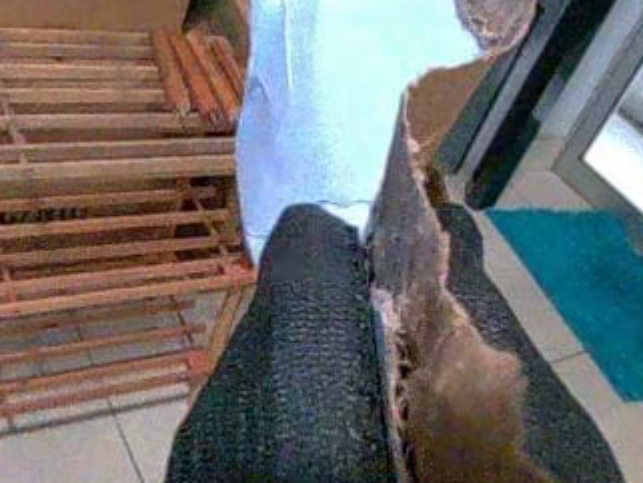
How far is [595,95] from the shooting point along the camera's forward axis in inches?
65.66

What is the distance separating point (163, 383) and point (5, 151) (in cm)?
43.7

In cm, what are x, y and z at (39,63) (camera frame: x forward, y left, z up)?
(85.3, 30.6, 19.3)

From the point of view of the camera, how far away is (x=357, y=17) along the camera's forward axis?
0.401ft

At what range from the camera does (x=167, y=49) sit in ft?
2.926

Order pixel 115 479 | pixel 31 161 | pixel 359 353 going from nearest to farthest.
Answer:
pixel 359 353 → pixel 31 161 → pixel 115 479

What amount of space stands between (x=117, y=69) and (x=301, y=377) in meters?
0.856

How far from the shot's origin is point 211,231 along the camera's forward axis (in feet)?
3.347

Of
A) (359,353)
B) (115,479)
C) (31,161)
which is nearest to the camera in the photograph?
(359,353)

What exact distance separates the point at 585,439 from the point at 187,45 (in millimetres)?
893

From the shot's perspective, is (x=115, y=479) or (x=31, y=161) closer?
(x=31, y=161)

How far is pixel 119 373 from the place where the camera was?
1038mm

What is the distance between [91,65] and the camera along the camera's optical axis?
0.863 metres

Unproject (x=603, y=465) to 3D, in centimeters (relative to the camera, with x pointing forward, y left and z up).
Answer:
(6.5, -2.2, -1.8)

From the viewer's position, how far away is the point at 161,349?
3.691 feet

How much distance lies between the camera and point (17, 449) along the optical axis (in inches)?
38.83

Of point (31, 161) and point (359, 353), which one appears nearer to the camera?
point (359, 353)

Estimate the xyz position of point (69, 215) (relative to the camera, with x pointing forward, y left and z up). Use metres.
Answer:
(0.971, 0.306, 0.032)

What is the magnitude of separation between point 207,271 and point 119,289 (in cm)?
10.9

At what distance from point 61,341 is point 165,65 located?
42.8 centimetres

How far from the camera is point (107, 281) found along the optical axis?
89.1 cm

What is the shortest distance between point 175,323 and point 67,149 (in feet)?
1.489
